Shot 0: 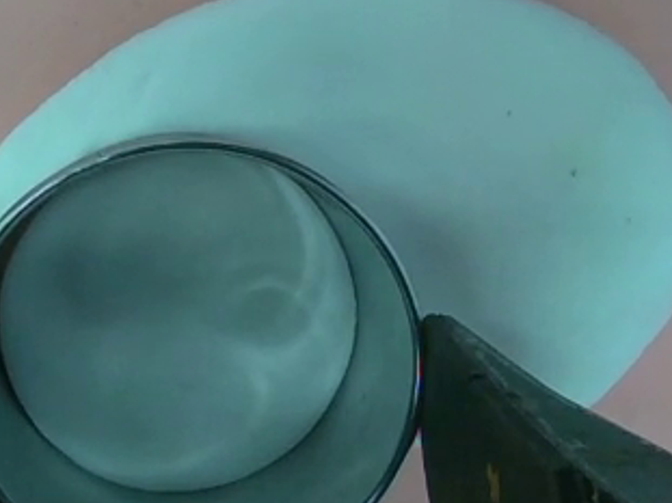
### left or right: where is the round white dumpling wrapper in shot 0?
right

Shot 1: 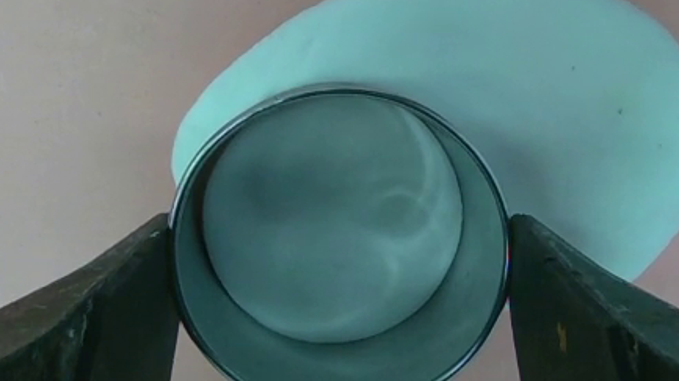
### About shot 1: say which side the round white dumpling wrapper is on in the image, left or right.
right

